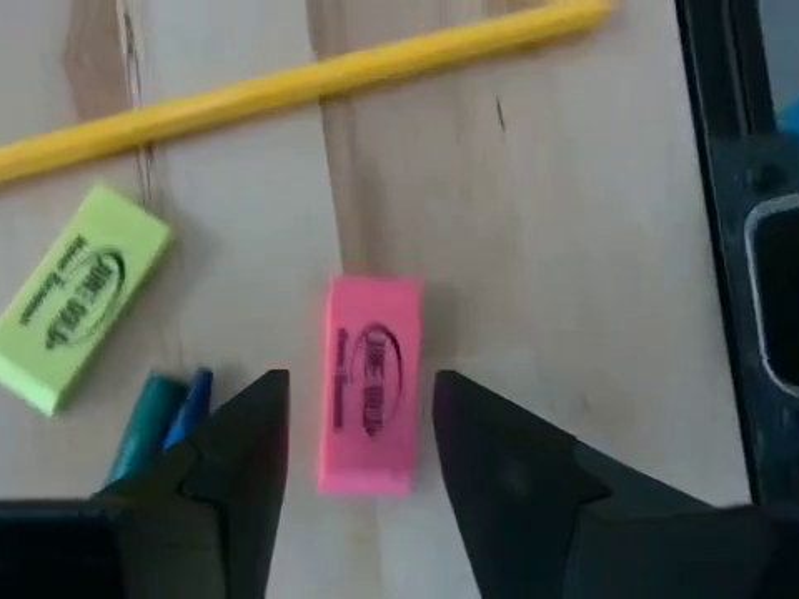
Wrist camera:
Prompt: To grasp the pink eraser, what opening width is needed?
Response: approximately 0.8 inches

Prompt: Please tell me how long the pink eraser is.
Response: approximately 1.8 inches

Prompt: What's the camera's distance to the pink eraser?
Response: approximately 4.6 inches

